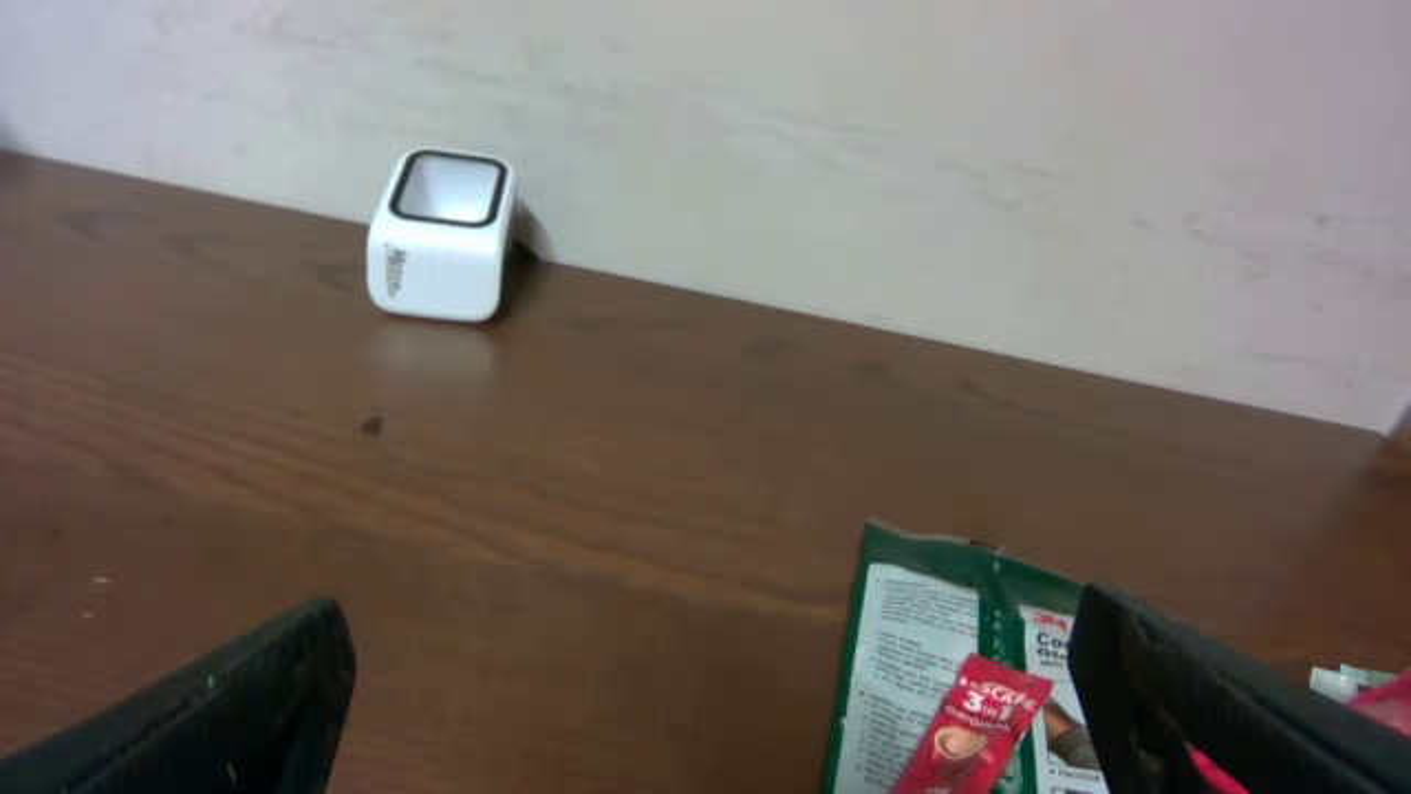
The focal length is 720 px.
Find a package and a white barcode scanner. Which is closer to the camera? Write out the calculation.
Package: pixel (953, 603), depth ~ 32.9 cm
White barcode scanner: pixel (437, 234), depth ~ 46.9 cm
Compare the depths: 32.9 < 46.9
Closer: package
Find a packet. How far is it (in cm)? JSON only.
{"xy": [993, 704], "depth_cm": 28.0}
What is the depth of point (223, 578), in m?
0.289
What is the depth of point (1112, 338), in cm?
59.5
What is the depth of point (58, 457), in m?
0.330
